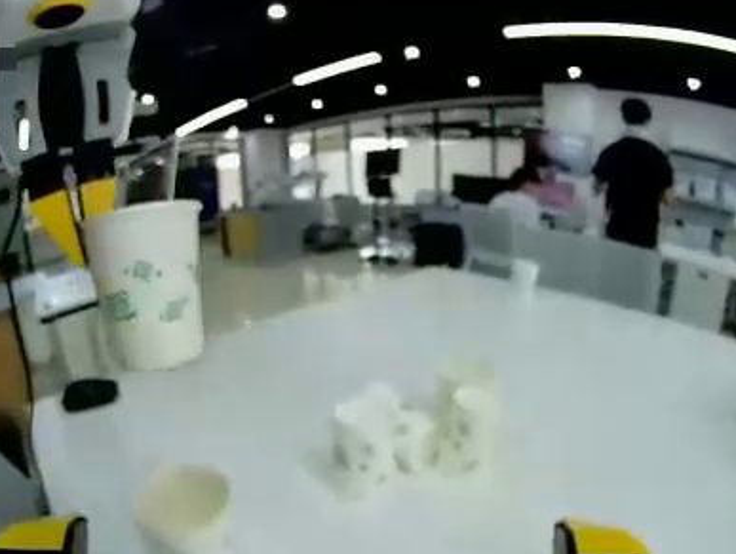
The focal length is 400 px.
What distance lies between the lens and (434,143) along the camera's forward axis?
21.365 ft

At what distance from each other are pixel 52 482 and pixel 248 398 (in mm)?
303

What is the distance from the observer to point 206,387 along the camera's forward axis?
1.872 ft

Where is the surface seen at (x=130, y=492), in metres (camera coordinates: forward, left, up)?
(0.327, 0.249, -0.222)

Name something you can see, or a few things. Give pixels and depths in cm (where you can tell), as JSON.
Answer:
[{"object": "lone cup", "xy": [187, 522]}, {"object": "table", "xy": [601, 455], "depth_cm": 39.8}]

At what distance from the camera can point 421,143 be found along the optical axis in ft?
21.691

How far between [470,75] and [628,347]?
551.4 cm

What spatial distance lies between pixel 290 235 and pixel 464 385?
231.25 inches

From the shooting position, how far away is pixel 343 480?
14.79 inches

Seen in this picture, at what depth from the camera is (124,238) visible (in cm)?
18.7

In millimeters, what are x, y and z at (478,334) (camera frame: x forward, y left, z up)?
(795, -225, -110)

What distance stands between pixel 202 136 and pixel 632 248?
23.097 ft

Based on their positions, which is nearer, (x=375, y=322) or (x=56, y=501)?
(x=56, y=501)

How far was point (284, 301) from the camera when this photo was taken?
411.4 cm

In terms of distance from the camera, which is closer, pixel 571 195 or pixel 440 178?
pixel 571 195

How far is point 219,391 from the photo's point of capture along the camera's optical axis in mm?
561

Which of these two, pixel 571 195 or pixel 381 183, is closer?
pixel 571 195

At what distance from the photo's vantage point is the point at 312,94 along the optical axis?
660.5 cm
